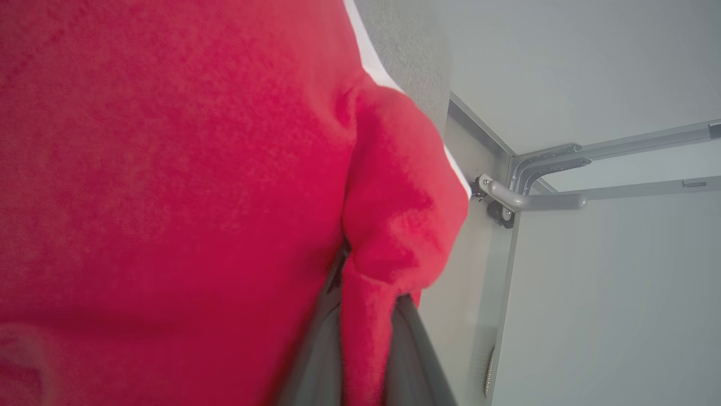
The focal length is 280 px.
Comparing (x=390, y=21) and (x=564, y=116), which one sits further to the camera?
(x=564, y=116)

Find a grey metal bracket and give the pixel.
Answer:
(506,198)

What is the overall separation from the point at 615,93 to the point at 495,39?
0.252 m

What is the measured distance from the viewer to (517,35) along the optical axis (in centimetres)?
45.6

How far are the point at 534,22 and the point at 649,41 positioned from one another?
6.90 inches

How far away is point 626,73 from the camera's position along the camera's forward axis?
0.455 meters

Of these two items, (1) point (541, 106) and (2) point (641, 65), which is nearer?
(2) point (641, 65)

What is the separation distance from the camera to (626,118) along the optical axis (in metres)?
0.534

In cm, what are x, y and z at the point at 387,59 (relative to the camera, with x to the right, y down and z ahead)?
(2.0, -12.6, 21.0)

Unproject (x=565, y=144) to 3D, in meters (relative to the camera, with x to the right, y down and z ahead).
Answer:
(0.484, -0.191, 0.645)

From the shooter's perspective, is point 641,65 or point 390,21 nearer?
point 390,21

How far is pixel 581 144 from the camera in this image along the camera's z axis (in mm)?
632

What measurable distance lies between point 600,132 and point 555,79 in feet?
0.615

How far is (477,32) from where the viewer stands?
0.471m

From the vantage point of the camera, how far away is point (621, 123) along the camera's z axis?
54.7cm

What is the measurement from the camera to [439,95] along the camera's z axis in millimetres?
264

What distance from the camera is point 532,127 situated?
2.063 ft

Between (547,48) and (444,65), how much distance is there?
33.0 cm
